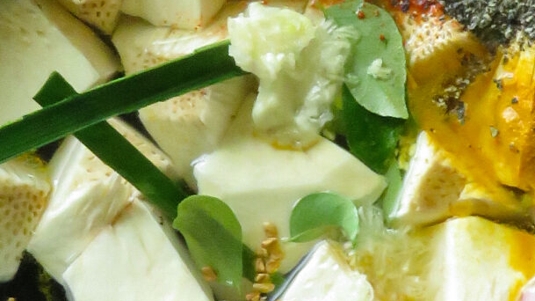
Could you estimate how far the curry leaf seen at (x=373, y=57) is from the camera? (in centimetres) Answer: 29.2 centimetres
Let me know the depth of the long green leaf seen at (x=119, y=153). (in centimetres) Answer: 27.9 centimetres
